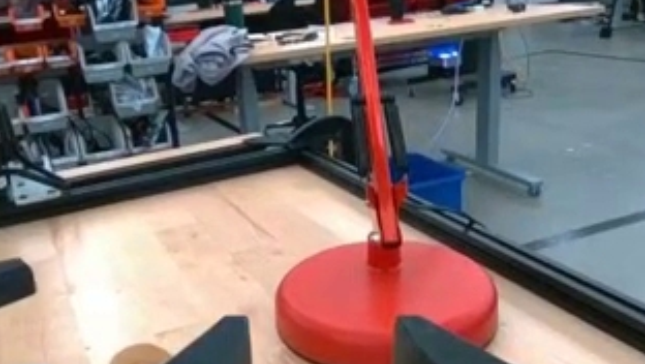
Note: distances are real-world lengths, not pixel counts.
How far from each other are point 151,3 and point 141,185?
1650 mm

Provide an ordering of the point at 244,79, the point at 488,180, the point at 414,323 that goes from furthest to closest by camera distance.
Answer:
the point at 488,180 > the point at 244,79 > the point at 414,323

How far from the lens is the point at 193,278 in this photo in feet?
1.739

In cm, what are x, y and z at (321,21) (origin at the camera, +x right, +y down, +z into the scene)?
(-1.7, -76.7, 329.5)

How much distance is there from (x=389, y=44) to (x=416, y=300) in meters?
2.321

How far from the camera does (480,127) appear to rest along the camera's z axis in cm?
323.8

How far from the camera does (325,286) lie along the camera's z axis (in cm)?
44.7

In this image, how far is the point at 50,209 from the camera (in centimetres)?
68.9

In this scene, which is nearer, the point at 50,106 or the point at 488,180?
the point at 50,106

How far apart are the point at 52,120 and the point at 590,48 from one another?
5.001 m

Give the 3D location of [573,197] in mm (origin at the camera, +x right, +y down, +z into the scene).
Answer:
(1034, 70, 2899)

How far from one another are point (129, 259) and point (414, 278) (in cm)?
26.2

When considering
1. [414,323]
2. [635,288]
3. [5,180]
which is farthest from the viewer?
[635,288]

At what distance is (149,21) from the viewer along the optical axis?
222.5 cm

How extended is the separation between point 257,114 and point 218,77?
0.496 m

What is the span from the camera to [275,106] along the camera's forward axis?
4.104 m

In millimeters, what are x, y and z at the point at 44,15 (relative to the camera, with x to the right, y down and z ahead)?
(-901, -538, 2112)

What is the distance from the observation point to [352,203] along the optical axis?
0.670 meters

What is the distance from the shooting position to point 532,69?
544.6cm

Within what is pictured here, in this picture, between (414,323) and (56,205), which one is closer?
(414,323)

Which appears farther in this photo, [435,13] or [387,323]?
[435,13]

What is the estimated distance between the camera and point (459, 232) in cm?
55.3

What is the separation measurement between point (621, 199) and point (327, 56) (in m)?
1.386
